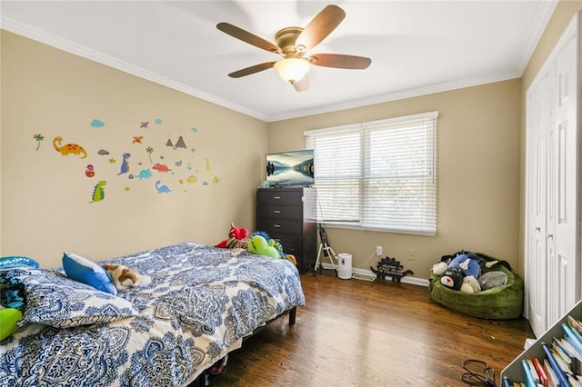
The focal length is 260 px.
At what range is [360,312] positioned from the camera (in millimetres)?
2768

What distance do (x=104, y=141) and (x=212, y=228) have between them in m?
1.71

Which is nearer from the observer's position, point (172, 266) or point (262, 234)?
point (172, 266)

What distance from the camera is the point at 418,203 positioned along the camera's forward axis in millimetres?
3555

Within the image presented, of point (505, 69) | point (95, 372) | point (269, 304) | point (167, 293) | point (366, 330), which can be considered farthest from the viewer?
point (505, 69)

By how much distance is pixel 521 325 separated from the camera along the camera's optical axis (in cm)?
246

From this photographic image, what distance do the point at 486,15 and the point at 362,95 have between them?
179 centimetres

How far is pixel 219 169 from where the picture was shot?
3.92 meters

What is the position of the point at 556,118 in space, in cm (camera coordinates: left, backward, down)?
(-183, -182, -52)

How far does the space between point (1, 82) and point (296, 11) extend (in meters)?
2.35

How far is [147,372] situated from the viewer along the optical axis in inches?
49.5

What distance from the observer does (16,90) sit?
213 centimetres

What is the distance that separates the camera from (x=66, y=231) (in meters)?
2.40

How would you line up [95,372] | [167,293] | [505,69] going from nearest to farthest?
[95,372] < [167,293] < [505,69]

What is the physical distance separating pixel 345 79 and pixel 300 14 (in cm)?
132

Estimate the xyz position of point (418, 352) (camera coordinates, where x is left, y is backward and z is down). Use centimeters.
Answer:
(-99, -205, 124)

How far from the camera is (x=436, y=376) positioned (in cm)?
179

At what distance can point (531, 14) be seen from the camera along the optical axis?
6.52 feet

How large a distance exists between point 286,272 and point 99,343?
4.68 feet

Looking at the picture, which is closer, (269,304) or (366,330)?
(269,304)

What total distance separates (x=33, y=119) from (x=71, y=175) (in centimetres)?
52

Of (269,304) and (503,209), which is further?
(503,209)

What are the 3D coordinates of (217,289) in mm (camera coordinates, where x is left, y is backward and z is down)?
(489, -1765, 640)
